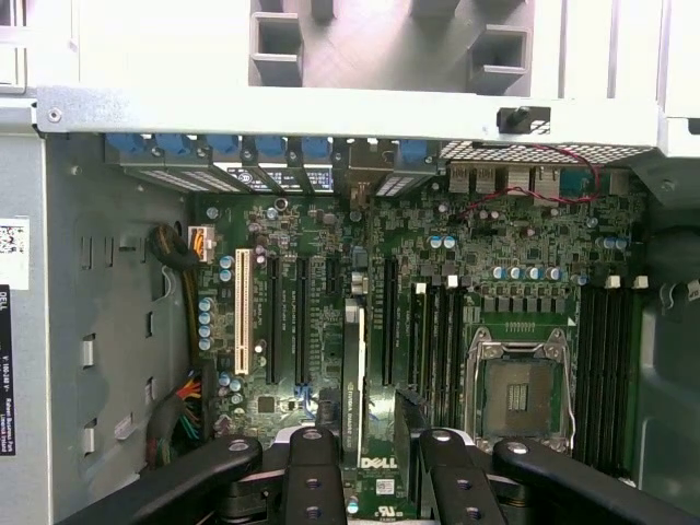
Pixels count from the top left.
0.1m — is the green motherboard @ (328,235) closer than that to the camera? no
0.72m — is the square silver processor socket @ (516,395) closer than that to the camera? yes
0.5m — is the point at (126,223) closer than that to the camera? yes
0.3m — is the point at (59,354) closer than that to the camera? yes
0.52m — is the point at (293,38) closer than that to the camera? yes
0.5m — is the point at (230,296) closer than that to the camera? yes
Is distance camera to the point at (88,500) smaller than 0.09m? no
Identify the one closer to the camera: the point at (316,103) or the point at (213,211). the point at (316,103)
